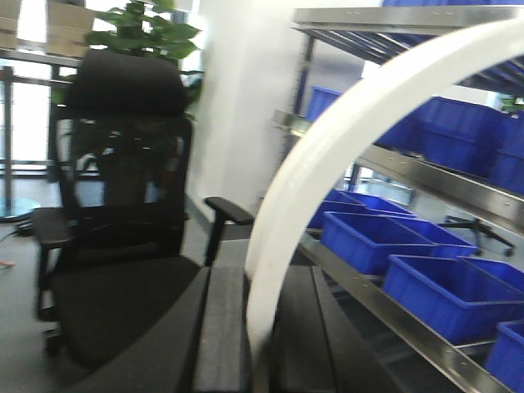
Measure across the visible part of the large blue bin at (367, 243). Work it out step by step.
Real size: about 48.5 cm
Endpoints: (321, 239), (431, 250)
Apparent size = sqrt((431 - 321)^2 + (250 - 239)^2) = 111 px
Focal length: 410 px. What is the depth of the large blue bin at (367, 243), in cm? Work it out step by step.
Depth = focal length * real size / apparent size = 410 * 48.5 / 111 = 179.1 cm
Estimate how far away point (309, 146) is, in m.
0.091
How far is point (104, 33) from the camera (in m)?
2.267
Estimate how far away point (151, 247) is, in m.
1.575
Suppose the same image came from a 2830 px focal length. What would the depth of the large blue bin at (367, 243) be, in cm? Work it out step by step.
Depth = focal length * real size / apparent size = 2830 * 48.5 / 111 = 1236.5 cm
